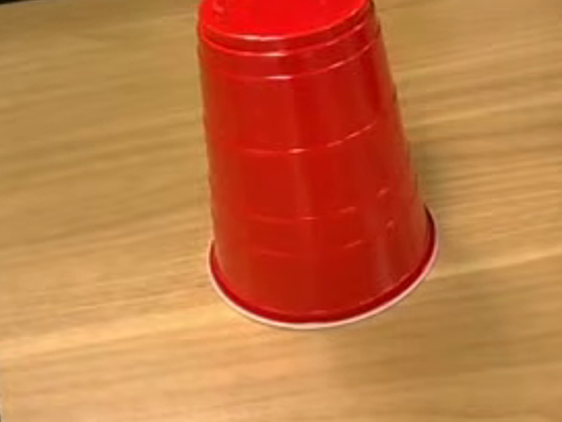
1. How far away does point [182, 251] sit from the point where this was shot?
35.6 cm
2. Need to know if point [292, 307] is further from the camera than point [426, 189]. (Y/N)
N
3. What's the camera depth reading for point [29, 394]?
30.9 cm
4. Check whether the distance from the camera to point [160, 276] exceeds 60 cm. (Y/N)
N
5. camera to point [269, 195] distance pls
28.7 cm
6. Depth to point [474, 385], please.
27.9 cm
